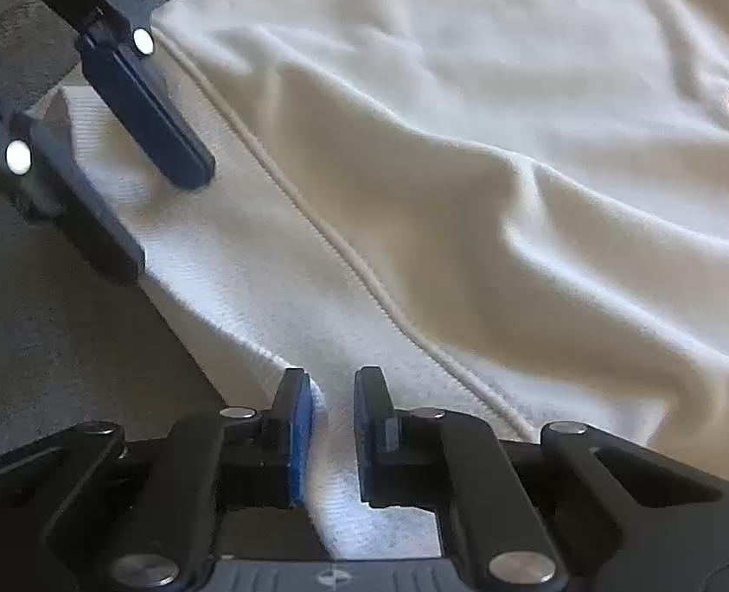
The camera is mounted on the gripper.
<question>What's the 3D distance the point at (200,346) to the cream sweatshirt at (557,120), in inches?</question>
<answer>6.4 inches</answer>
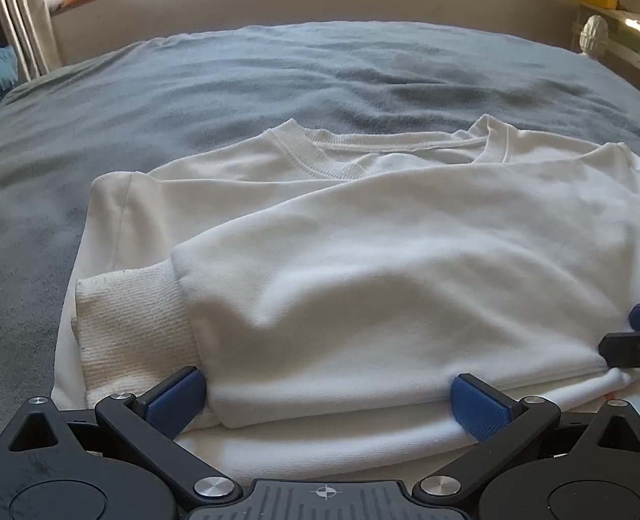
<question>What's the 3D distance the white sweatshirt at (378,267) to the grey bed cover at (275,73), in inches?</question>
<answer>13.2 inches</answer>
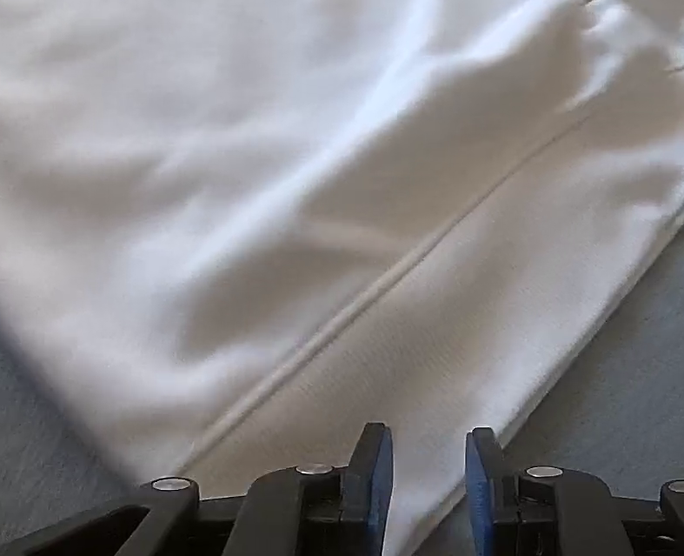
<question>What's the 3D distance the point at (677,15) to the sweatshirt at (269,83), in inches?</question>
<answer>9.8 inches</answer>
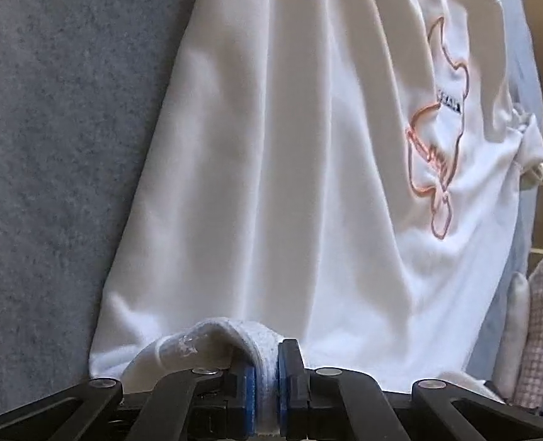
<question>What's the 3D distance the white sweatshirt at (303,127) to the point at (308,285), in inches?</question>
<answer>3.0 inches</answer>
